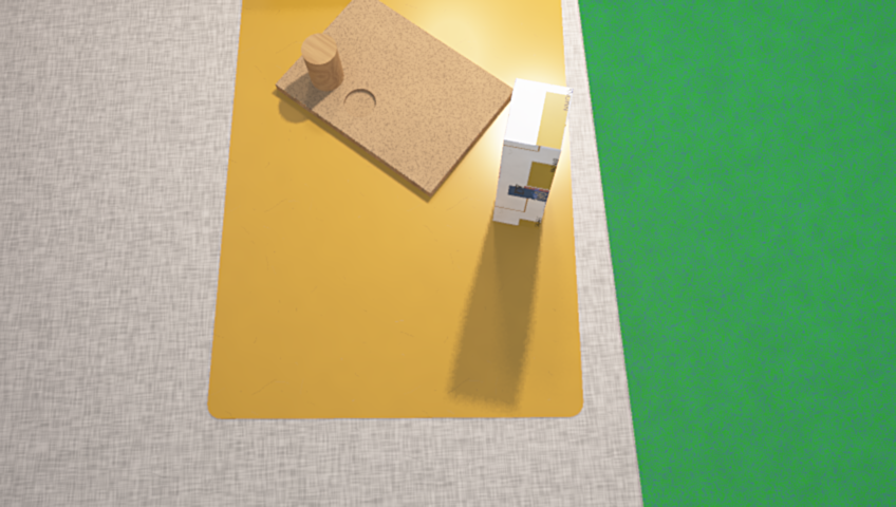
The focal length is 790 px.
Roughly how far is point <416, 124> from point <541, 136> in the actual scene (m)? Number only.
0.202
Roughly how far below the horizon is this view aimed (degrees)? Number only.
72
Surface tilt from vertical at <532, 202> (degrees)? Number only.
0
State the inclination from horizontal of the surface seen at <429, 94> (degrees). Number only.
0
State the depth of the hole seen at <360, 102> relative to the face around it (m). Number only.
0.004
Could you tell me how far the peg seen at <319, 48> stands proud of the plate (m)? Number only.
0.047
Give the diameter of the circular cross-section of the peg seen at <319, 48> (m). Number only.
0.031
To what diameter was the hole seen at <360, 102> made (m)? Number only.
0.030
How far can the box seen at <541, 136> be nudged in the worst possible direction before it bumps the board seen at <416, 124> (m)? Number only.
0.037
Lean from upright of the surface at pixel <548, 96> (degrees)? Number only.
90
